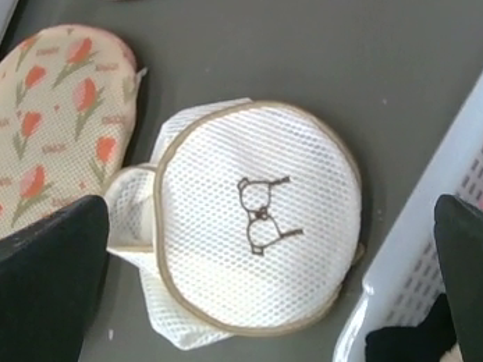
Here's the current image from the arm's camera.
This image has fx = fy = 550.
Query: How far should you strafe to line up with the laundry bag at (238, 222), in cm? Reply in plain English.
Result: Taken left-right from the claw, the laundry bag at (238, 222) is located 2.8 centimeters left.
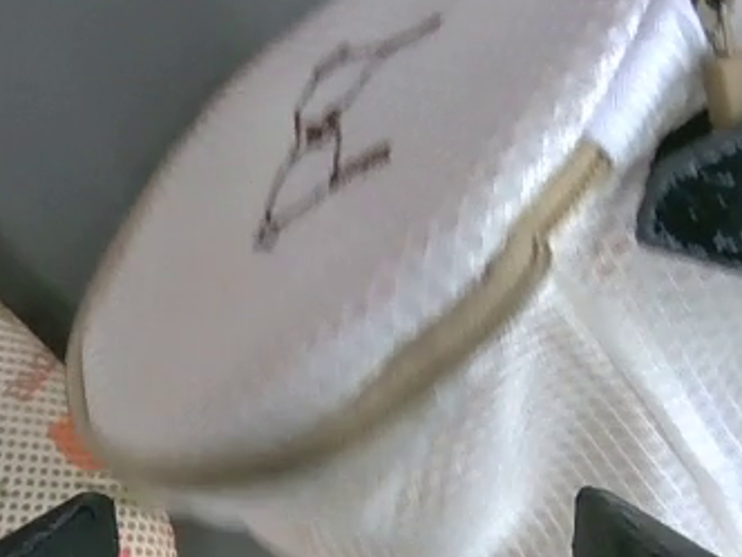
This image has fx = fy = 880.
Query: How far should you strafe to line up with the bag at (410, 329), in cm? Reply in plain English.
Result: Taken left-right from the claw, the bag at (410, 329) is located 1.1 centimeters right.
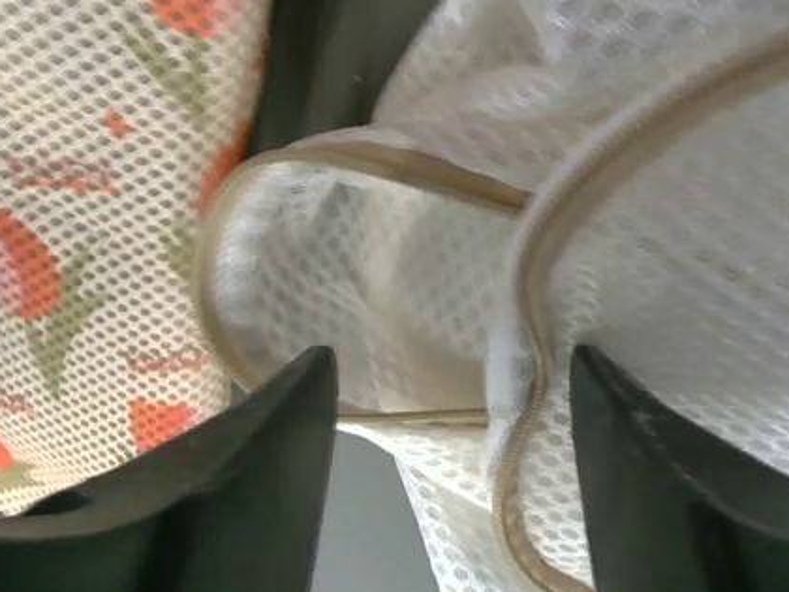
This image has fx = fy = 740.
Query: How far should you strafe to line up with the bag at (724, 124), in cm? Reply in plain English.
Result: Taken left-right from the claw, the bag at (724, 124) is located 3.7 centimeters right.
